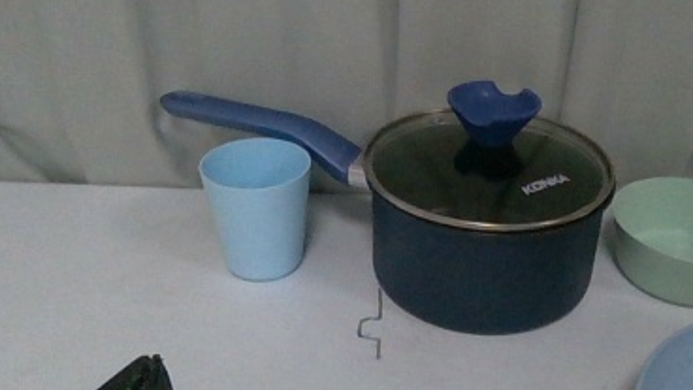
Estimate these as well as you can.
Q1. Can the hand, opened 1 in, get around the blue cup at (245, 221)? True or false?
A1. false

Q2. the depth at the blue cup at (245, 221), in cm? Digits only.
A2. 51.2

